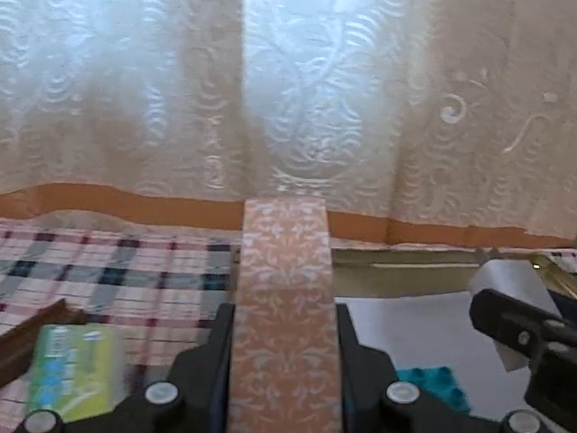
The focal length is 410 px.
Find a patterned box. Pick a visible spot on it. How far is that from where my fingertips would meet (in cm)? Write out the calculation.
Where the fingertips would meet: at (281, 320), depth ≈ 13.1 cm
Patterned box: at (284, 330), depth ≈ 9.4 cm
Forward = object depth - fingertip depth = 9.4 - 13.1 = -3.7 cm
Right of the fingertips ≈ 0.1 cm
Down from the fingertips ≈ -0.7 cm
Distance = √(forward² + right² + down²) = √((-3.7)² + 0.1² + (-0.7)²) = 3.8 cm
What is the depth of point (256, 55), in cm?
32.9
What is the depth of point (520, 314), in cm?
13.2
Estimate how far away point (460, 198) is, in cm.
41.0
